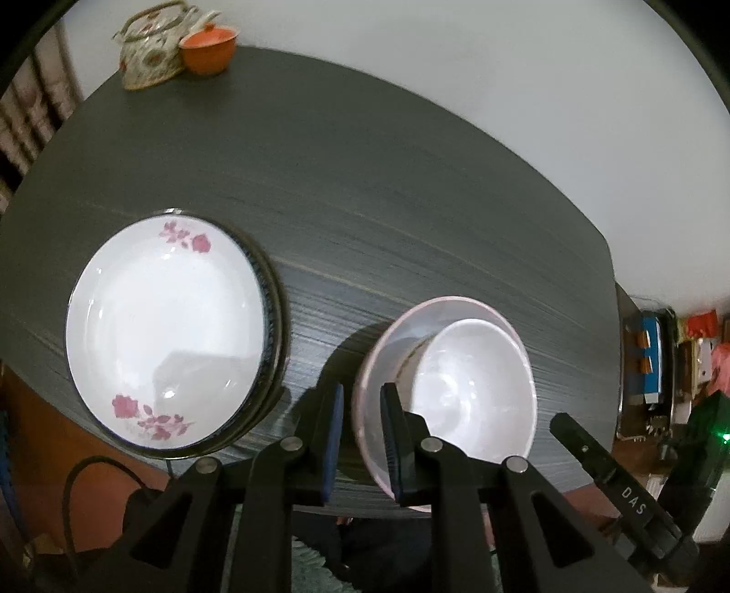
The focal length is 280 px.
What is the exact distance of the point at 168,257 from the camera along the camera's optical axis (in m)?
0.199

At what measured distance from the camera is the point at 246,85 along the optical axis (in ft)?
0.930

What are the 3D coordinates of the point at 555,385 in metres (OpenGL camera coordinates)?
(0.283, -0.106, -0.330)

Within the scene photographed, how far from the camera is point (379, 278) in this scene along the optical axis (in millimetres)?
274

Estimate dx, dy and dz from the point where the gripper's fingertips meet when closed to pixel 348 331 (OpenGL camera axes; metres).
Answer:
(-0.010, 0.018, -0.122)

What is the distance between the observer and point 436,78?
34.3cm

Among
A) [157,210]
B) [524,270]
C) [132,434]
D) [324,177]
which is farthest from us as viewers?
[524,270]

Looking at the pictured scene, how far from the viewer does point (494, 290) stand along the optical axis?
1.045 ft

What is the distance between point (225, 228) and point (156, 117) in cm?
24.8

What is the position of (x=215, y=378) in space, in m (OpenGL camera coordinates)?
(-0.114, -0.052, -0.197)

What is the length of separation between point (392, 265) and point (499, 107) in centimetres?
39.0

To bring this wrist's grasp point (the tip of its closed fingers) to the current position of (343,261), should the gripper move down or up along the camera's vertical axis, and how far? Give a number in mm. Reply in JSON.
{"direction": "up", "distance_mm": 83}

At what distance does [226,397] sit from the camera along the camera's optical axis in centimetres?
19.4

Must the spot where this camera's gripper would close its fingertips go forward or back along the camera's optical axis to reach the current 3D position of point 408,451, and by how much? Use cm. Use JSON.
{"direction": "back", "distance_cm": 5.5}

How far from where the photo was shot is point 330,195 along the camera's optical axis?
27.9 centimetres

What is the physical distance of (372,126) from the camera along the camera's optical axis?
0.326 meters

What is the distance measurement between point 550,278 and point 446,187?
21.8cm

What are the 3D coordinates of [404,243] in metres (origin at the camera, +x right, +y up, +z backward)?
(0.048, 0.074, -0.294)

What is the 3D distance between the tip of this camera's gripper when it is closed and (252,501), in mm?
82

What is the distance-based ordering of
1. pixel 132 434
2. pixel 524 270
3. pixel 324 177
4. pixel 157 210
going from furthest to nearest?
pixel 524 270 > pixel 324 177 > pixel 157 210 > pixel 132 434

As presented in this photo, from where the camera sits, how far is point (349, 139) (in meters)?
0.307

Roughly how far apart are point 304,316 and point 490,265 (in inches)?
9.41

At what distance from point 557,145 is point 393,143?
35.8 cm

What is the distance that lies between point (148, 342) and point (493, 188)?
48.0 centimetres

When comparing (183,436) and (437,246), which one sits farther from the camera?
(437,246)

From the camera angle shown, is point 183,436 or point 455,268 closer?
point 183,436
